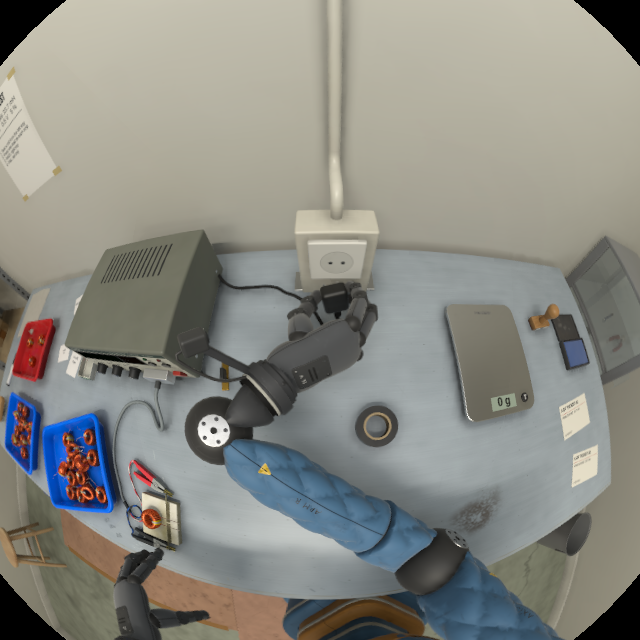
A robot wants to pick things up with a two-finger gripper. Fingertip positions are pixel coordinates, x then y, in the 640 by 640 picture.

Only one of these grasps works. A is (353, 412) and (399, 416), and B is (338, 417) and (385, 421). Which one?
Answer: A

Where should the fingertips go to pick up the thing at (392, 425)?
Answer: [[368, 400], [381, 452]]

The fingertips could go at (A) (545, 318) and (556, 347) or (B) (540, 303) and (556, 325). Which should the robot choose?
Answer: B

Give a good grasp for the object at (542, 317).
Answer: [[544, 305], [553, 325]]

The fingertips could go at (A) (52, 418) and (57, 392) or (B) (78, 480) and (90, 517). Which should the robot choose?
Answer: B

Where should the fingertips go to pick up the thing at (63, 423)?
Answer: [[78, 439], [83, 409]]

